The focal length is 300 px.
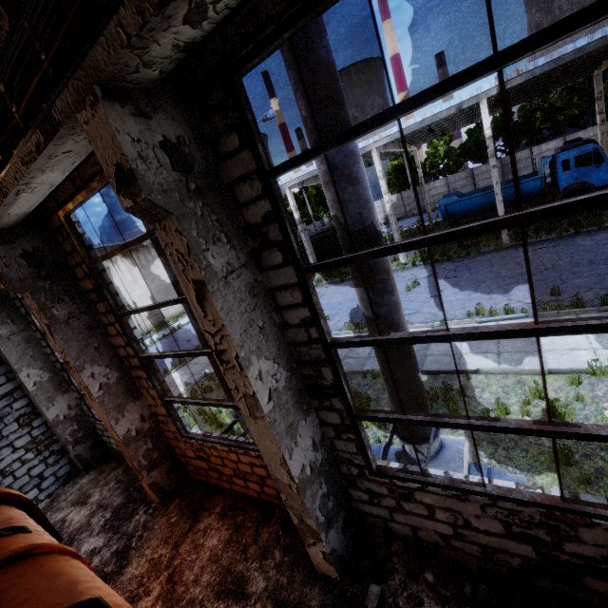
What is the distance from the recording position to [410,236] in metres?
29.6

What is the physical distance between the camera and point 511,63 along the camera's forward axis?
202 centimetres

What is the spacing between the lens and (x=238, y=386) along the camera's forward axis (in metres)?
3.50

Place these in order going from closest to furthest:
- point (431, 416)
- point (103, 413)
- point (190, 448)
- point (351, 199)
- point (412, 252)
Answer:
1. point (431, 416)
2. point (351, 199)
3. point (103, 413)
4. point (190, 448)
5. point (412, 252)

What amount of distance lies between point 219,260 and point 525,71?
61.3ft

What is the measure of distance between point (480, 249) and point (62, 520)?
21.0 metres

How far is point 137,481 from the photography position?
8133 millimetres

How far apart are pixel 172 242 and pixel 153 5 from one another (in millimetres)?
1736

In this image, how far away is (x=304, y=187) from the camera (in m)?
50.9

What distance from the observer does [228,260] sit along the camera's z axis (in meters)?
3.33

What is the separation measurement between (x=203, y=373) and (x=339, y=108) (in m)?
13.4

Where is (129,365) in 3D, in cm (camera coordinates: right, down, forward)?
(-376, 132, 656)

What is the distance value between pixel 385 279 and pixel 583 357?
6.79 metres

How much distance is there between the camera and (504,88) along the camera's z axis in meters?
15.0

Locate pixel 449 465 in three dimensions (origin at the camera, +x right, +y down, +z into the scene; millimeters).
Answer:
(2271, 2523, 4734)

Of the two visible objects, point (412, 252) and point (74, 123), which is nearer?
point (74, 123)

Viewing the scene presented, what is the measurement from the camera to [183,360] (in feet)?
57.3

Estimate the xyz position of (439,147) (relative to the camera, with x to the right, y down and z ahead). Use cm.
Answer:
(1844, -2129, 4141)

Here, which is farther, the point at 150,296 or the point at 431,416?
the point at 150,296

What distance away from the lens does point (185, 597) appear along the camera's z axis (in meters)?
4.96

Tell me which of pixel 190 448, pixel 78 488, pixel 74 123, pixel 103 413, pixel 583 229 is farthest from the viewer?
pixel 583 229

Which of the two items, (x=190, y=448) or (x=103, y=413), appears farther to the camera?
(x=190, y=448)

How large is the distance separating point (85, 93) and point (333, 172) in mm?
2507
